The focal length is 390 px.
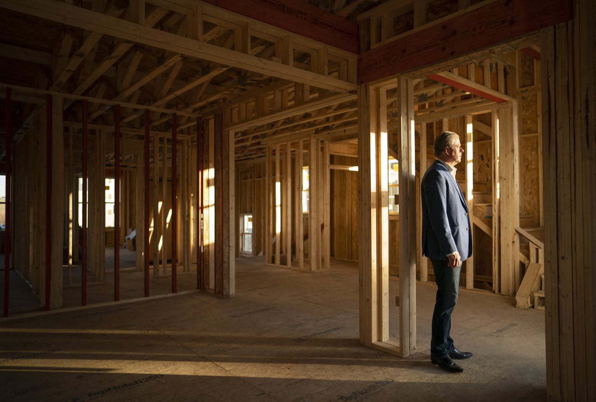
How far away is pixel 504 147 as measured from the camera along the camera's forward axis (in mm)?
6066

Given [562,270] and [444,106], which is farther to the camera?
[444,106]

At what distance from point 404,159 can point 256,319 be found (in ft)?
8.64

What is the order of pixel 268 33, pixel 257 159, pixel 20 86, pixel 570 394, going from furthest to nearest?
pixel 257 159
pixel 20 86
pixel 268 33
pixel 570 394

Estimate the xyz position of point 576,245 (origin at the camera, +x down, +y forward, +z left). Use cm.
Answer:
(29, 253, -179)

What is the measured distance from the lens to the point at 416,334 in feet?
13.4

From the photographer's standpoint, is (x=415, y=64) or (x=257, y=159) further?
(x=257, y=159)

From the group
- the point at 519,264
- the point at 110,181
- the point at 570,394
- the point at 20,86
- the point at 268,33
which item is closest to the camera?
the point at 570,394

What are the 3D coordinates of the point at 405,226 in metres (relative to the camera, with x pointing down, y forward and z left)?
(0.24, 3.59, -0.98)

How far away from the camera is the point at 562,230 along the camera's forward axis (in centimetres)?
259

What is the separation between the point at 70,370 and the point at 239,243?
9.48 meters

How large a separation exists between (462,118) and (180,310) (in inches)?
252

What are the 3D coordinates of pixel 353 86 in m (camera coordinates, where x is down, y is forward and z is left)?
(-1.16, 4.00, -0.57)

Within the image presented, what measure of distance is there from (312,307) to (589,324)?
3.43 m

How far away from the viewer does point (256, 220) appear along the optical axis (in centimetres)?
1266

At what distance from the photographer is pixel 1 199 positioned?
12.7m

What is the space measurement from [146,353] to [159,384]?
2.42 ft

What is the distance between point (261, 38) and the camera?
3.79m

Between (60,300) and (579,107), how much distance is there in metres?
5.98

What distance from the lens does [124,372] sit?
3.22m

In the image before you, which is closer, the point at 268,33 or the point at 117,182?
the point at 268,33

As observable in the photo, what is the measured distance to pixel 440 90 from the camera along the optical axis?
21.0 ft

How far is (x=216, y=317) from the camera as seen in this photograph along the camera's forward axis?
4871mm
